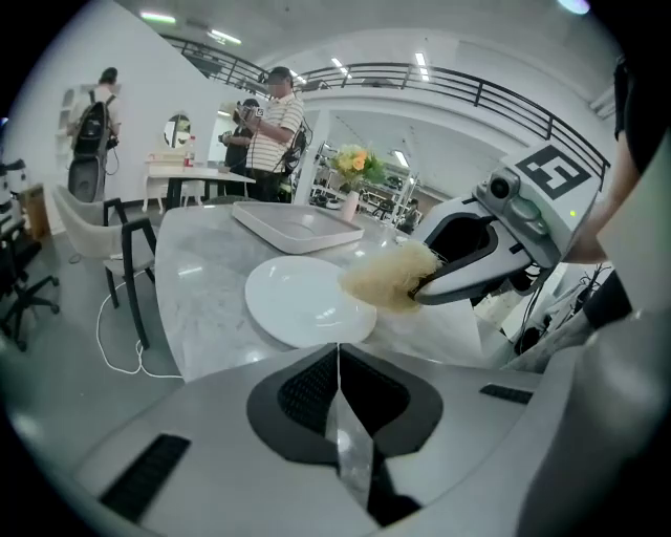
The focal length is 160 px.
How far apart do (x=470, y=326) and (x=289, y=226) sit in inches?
17.79

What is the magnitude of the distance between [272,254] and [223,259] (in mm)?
75

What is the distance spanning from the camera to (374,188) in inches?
105.68

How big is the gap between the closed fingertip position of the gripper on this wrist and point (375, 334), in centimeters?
7.5

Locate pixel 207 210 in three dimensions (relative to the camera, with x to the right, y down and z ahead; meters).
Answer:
(-0.322, -0.141, 0.315)

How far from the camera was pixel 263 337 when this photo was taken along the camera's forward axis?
124 millimetres

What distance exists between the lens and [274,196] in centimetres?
126.0

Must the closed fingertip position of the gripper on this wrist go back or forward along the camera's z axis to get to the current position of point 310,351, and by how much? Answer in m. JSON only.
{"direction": "back", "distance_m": 0.019}

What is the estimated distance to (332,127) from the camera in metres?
3.00

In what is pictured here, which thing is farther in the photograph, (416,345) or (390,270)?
(416,345)

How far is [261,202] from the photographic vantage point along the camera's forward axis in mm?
394

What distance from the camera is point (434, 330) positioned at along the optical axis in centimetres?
20.9

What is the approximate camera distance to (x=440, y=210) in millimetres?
136

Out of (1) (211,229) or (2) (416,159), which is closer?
(1) (211,229)

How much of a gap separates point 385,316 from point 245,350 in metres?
0.17

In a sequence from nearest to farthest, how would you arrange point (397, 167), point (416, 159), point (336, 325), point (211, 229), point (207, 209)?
point (336, 325)
point (211, 229)
point (207, 209)
point (397, 167)
point (416, 159)

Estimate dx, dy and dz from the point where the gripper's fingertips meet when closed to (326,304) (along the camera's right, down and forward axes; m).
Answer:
(-0.021, -0.009, 0.077)

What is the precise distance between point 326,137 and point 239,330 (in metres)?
4.07

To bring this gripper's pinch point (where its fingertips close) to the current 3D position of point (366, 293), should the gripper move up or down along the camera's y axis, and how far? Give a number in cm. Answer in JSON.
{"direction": "up", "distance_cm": 3.5}

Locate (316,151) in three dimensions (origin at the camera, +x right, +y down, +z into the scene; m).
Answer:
(-0.468, -2.538, 3.009)

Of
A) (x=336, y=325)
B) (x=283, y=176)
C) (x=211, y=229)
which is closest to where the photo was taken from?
(x=336, y=325)

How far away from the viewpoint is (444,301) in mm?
106

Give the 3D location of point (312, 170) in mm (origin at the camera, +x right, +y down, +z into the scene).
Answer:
(-541, -2140, 3162)

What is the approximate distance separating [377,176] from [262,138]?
1019 millimetres

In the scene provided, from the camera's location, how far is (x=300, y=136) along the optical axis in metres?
1.10

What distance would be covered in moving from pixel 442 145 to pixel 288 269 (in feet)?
13.22

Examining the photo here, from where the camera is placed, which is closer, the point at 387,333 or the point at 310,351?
the point at 310,351
